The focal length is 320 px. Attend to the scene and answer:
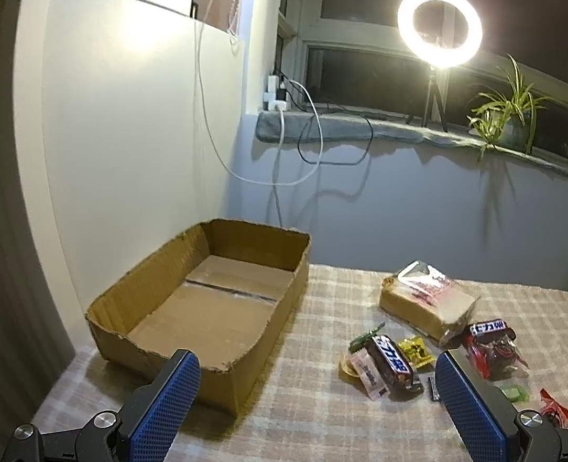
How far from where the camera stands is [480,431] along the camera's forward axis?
0.061 metres

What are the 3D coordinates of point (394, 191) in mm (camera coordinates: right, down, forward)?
(290, -108, 815)

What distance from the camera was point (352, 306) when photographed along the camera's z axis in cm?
39.1

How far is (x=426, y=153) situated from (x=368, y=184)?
0.579 ft

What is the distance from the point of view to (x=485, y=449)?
0.184 feet

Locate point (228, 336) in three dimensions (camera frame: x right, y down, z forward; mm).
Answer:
(-61, 111, 329)

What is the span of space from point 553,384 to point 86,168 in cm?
58.9

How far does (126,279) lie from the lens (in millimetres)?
322

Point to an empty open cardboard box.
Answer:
(197, 318)

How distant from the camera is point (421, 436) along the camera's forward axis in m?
0.214

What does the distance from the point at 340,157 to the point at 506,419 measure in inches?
31.33

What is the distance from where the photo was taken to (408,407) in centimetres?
24.6

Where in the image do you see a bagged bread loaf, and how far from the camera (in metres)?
(428,300), 0.349 metres

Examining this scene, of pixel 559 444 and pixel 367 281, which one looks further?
pixel 367 281

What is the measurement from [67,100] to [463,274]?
3.281ft

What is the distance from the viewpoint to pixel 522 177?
715 millimetres

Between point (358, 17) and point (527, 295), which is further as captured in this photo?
point (358, 17)

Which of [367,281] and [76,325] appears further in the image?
[367,281]

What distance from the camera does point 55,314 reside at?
0.267m
